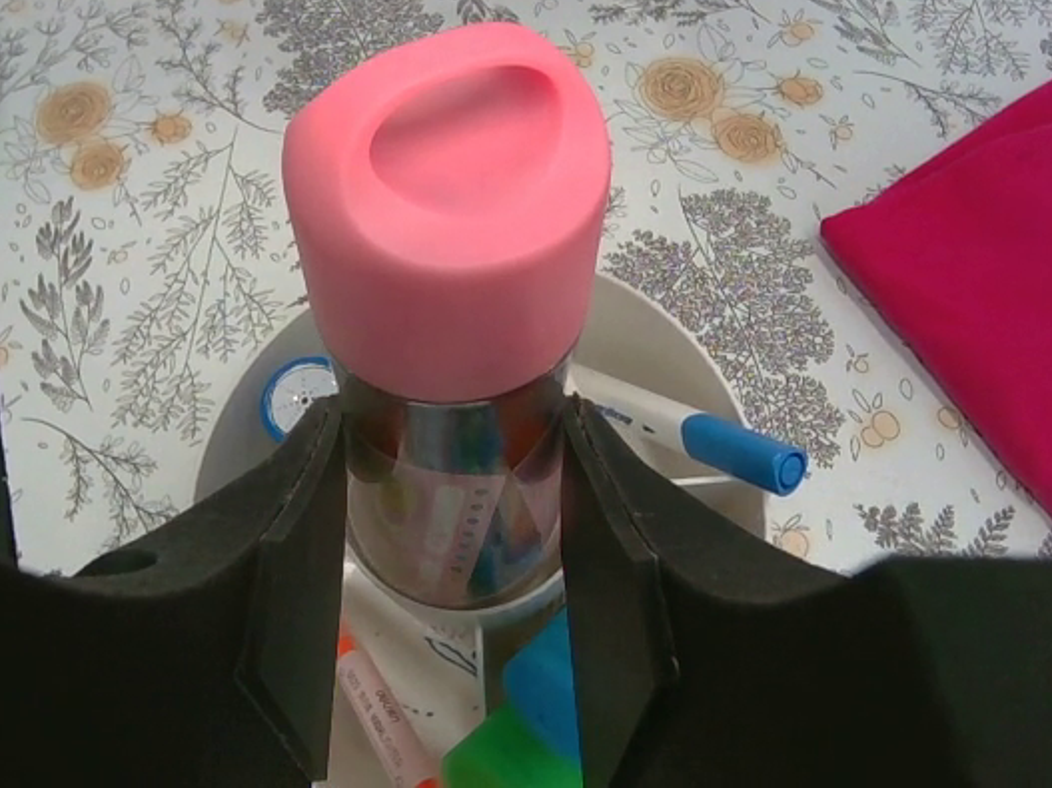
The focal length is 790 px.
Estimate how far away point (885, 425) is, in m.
0.293
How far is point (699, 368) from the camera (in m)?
0.223
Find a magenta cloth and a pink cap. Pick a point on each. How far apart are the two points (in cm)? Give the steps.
Magenta cloth: pixel (979, 254), depth ≈ 29.8 cm
Pink cap: pixel (448, 170), depth ≈ 9.4 cm
Difference in the image plane ≈ 19.8 cm
Depth difference = 29.8 - 9.4 = 20.4 cm
Total distance = √(difference in the image plane² + depth difference²) = √(19.8² + 20.4²) = 28.4 cm
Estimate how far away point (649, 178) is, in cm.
35.1
